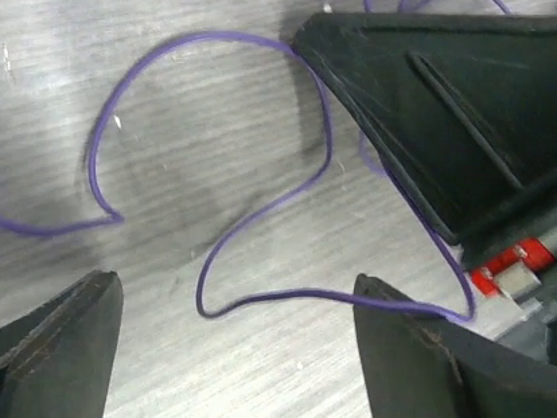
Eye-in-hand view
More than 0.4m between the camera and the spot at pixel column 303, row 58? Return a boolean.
False
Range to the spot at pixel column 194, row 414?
0.188m
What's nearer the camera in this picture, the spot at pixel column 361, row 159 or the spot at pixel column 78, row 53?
The spot at pixel column 78, row 53
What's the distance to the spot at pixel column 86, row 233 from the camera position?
0.148m
